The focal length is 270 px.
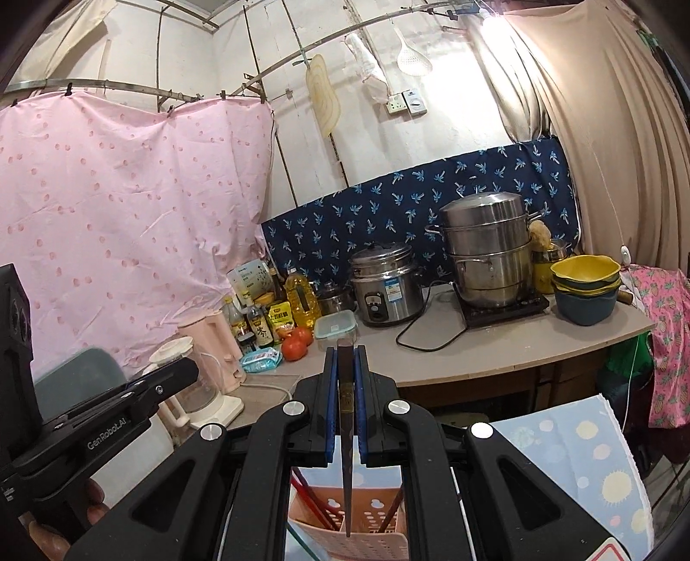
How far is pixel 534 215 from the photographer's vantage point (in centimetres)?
78.8

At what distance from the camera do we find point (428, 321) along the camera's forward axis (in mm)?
884

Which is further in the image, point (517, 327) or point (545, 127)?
point (545, 127)

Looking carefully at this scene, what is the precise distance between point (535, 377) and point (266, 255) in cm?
129.7

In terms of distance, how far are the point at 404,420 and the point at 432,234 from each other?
108.6 cm

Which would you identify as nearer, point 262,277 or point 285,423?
point 285,423

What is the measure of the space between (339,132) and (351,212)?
420 millimetres

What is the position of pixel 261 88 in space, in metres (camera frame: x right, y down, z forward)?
(-0.460, -1.091, 1.091)

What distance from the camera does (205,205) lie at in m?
0.962

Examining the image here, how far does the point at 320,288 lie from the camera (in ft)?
3.901

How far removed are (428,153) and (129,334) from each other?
1325mm

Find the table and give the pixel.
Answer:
[582,453]

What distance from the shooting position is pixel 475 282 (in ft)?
2.352

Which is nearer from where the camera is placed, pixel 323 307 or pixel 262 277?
pixel 323 307

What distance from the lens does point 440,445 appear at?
0.060m

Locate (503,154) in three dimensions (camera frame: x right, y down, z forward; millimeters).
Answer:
(630, -548, 843)

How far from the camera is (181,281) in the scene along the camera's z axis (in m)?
0.808

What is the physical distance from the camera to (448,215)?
28.38 inches
